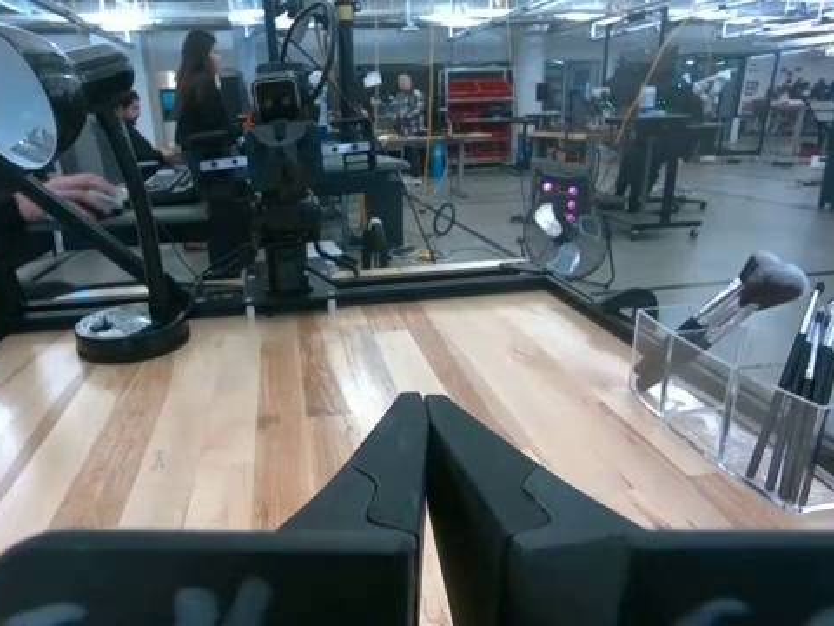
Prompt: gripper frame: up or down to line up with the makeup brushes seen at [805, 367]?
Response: down

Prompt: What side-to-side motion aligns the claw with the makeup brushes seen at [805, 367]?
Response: right: 27.6 centimeters

